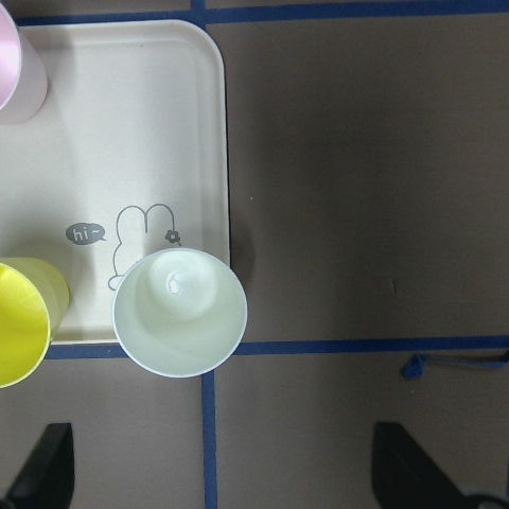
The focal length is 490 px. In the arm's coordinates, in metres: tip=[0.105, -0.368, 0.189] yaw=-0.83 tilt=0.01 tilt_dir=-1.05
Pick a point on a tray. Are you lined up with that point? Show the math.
Tray: pixel (112, 177)
Where the gripper would land: (206, 303)
Gap right in the picture ≈ -0.064 m
Gap up in the picture ≈ 0.093 m
Picture right, in the arm's axes = (cos(yaw), sin(yaw)) = (cos(-0.83), sin(-0.83)) = (0.675, -0.738)
Picture up, in the arm's axes = (-sin(yaw), cos(yaw)) = (0.738, 0.675)
Move = gap right · picture right + gap up · picture up = -0.064 · (0.675, -0.738) + 0.093 · (0.738, 0.675) = (0.025, 0.110) m
Target = tip + move = (0.105, -0.368) + (0.025, 0.110) = (0.130, -0.258) m
Length of the move = √(0.025² + 0.110²) = 0.113 m
Lined up (within 0.02 m)? 0.113 ≥ 0.02, so no
